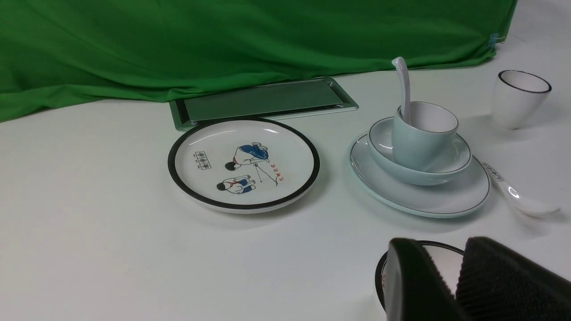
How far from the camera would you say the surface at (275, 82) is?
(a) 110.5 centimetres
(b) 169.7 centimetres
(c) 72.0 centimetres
(c) 72.0 centimetres

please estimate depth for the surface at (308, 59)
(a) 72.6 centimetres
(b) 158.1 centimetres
(a) 72.6 centimetres

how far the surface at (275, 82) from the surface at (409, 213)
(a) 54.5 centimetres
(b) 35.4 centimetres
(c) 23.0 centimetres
(b) 35.4 centimetres

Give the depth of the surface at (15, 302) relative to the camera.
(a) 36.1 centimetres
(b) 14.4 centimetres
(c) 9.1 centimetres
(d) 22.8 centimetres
(a) 36.1 centimetres

